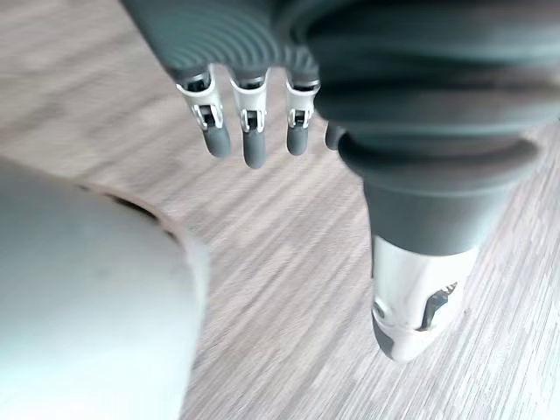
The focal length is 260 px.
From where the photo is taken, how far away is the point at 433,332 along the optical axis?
0.459 ft

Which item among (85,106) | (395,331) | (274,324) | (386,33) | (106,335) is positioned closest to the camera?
(386,33)

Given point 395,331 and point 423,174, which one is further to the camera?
point 395,331

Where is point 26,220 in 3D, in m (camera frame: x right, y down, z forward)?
(-0.109, 0.001, 0.111)

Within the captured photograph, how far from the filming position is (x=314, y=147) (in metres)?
0.724

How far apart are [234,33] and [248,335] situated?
0.609 meters

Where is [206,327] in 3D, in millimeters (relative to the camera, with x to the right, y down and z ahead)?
(-166, 227, 547)

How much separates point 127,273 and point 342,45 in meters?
0.127

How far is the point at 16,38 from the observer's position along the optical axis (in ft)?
1.398

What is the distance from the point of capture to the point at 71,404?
97mm

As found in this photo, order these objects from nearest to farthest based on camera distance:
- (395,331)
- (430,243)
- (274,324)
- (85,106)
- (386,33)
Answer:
(386,33) < (430,243) < (395,331) < (85,106) < (274,324)

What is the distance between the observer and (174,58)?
0.094 m

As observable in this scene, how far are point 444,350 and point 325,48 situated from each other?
1143 millimetres

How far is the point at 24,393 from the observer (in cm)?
8.9

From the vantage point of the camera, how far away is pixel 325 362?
69.2cm

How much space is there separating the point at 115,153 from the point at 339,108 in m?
0.544

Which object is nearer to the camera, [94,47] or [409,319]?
[409,319]

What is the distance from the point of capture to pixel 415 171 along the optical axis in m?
0.061

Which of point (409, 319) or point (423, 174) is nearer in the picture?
point (423, 174)

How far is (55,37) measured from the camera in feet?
1.490

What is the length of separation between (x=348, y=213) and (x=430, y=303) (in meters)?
0.668

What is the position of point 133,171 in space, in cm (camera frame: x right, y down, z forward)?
(-28.9, -8.5, 49.8)

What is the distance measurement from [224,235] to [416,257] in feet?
1.705
